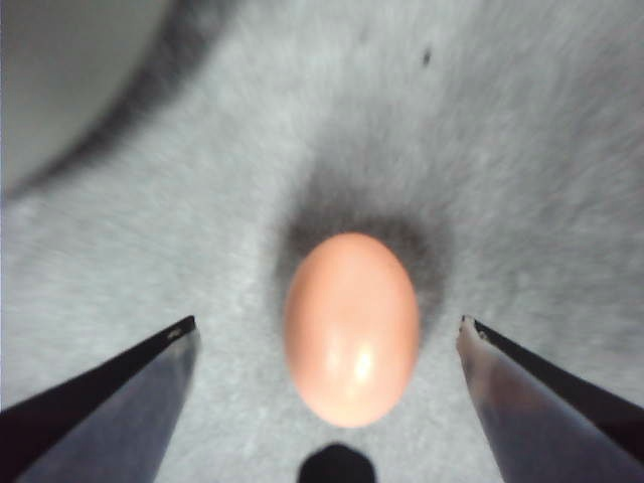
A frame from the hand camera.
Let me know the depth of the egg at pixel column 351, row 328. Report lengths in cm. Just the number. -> 13.0
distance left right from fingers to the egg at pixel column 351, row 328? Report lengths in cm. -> right by 0.6
